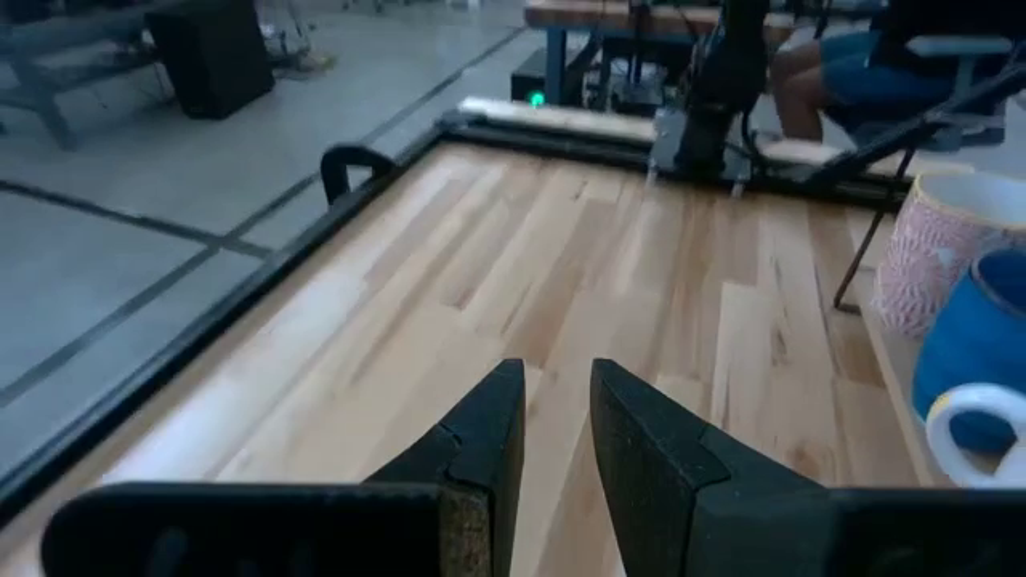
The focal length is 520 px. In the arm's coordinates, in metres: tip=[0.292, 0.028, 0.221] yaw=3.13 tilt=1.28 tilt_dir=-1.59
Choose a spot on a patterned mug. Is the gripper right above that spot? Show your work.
Patterned mug: at (964, 210)
Going straight down, the gripper lands: below the picture
Offset right in the picture: about 0.301 m
Offset up in the picture: about 0.243 m
Picture right, in the arm's axes = (cos(yaw), sin(yaw)) = (cos(3.13), sin(3.13)) = (-1.000, 0.012)
Picture up, in the arm's axes = (-sin(yaw), cos(yaw)) = (-0.012, -1.000)
Move = offset right * picture right + offset up * picture up = 0.301 * (-1.000, 0.012) + 0.243 * (-0.012, -1.000) = (-0.304, -0.239) m
Target = tip + move = (0.292, 0.028) + (-0.304, -0.239) = (-0.012, -0.211) m
Length of the move = sqrt((-0.304)^2 + (-0.239)^2) = 0.387 m
Lined up (within 0.02 m)? 0.387 >= 0.02, so no
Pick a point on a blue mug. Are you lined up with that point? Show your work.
Blue mug: at (973, 345)
Going straight down, the gripper lands: below the picture
Offset right in the picture: about 0.249 m
Offset up in the picture: about 0.139 m
Picture right, in the arm's axes = (cos(yaw), sin(yaw)) = (cos(3.13), sin(3.13)) = (-1.000, 0.012)
Picture up, in the arm's axes = (-sin(yaw), cos(yaw)) = (-0.012, -1.000)
Move = offset right * picture right + offset up * picture up = 0.249 * (-1.000, 0.012) + 0.139 * (-0.012, -1.000) = (-0.251, -0.136) m
Target = tip + move = (0.292, 0.028) + (-0.251, -0.136) = (0.041, -0.108) m
Length of the move = sqrt((-0.251)^2 + (-0.136)^2) = 0.285 m
Lined up (within 0.02 m)? 0.285 >= 0.02, so no
